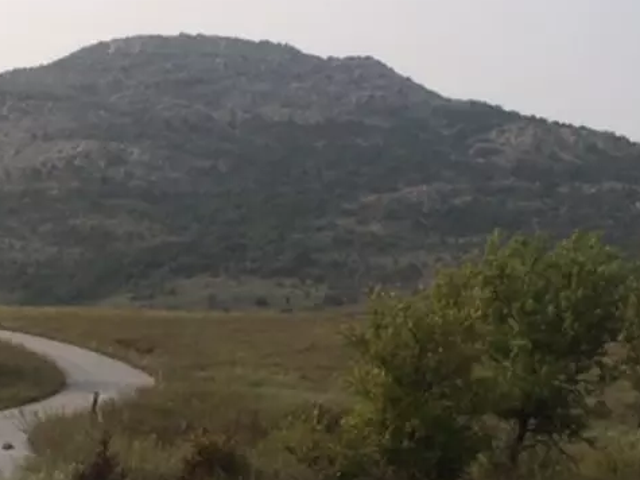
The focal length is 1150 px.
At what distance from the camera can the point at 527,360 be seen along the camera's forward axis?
17307mm

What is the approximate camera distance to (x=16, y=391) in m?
29.9

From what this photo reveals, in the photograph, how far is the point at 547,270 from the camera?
17.9 metres

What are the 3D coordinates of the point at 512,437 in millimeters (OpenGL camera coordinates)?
(3021, -3101, -18005)

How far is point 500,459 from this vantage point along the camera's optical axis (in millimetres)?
17618

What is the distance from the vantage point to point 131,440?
781 inches

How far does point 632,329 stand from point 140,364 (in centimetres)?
2925

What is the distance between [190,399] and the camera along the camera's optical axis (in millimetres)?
27790

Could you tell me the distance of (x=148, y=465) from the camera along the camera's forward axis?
1569 centimetres

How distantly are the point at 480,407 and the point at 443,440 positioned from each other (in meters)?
0.78

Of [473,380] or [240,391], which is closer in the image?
[473,380]

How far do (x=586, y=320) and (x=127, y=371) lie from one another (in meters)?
25.5

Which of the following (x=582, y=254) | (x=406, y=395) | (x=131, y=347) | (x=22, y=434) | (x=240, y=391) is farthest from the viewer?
(x=131, y=347)

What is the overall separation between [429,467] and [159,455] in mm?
4461

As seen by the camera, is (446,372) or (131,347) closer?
(446,372)

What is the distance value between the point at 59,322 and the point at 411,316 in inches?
2027

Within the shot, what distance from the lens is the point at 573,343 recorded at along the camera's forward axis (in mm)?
17443

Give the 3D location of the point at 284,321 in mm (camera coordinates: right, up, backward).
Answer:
(-2252, -5247, -73594)

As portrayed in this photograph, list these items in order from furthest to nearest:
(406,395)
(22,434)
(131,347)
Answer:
(131,347) → (22,434) → (406,395)

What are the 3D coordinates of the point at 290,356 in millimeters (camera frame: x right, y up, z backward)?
(-1381, -5432, -53277)

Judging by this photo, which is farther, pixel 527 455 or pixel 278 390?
pixel 278 390

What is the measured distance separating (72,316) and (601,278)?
55988mm

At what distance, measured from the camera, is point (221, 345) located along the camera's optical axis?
56.2 m
